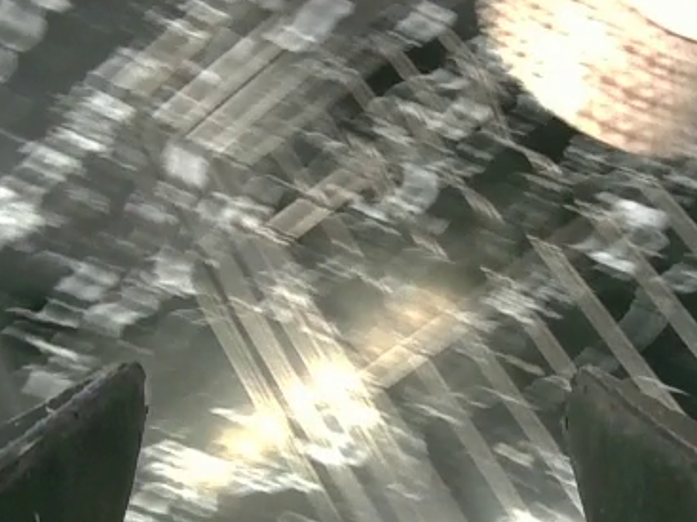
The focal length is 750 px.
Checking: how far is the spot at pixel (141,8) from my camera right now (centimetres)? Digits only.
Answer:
56.6
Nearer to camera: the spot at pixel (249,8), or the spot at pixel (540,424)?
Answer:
spot at pixel (540,424)
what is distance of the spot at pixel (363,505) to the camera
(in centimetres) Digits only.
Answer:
42.1
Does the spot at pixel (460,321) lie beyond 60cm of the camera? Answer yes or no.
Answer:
No
